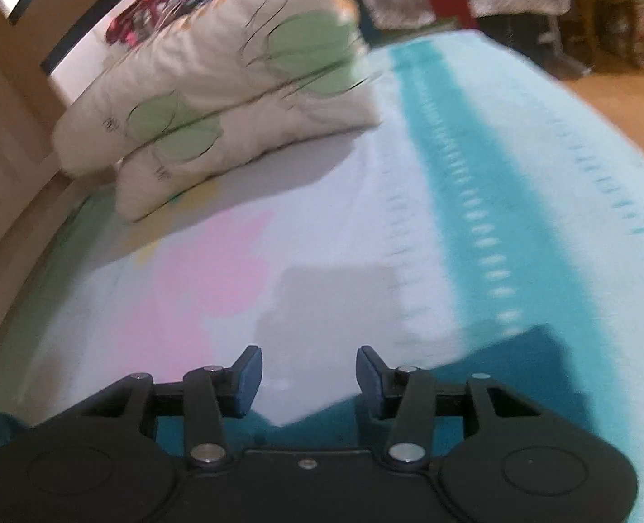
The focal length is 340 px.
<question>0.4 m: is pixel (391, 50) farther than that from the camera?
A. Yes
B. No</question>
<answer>A. Yes</answer>
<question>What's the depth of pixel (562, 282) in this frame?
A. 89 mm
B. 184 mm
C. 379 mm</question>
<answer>B. 184 mm</answer>
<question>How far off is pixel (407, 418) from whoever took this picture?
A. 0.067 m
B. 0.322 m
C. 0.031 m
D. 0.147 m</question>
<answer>A. 0.067 m</answer>
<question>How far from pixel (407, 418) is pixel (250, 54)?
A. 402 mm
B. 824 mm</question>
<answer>A. 402 mm</answer>
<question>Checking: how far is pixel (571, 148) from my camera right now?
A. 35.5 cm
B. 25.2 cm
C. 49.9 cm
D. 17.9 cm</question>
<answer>B. 25.2 cm</answer>
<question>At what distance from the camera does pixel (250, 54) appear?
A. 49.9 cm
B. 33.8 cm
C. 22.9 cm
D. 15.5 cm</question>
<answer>B. 33.8 cm</answer>
